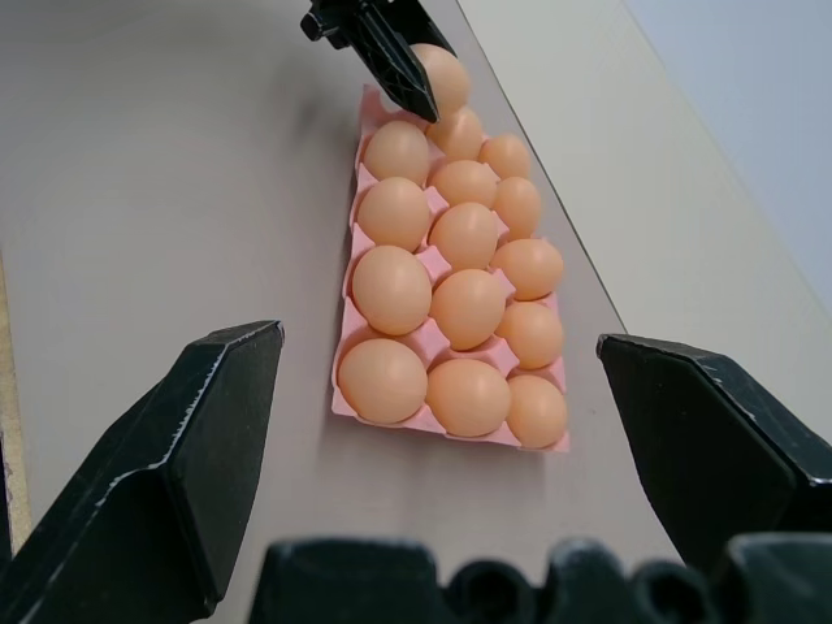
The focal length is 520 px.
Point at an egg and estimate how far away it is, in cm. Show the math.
Position in the image: (469, 395)
Edge pixels: (468, 359), (468, 436)
Apparent span = 436 - 359 = 77 px
Actual span ≈ 3.8 cm
Depth = focal length * actual span / apparent span = 520 * 3.8 / 77 = 25.7 cm
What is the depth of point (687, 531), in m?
0.07
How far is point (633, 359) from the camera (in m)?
0.09
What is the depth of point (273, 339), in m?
0.10
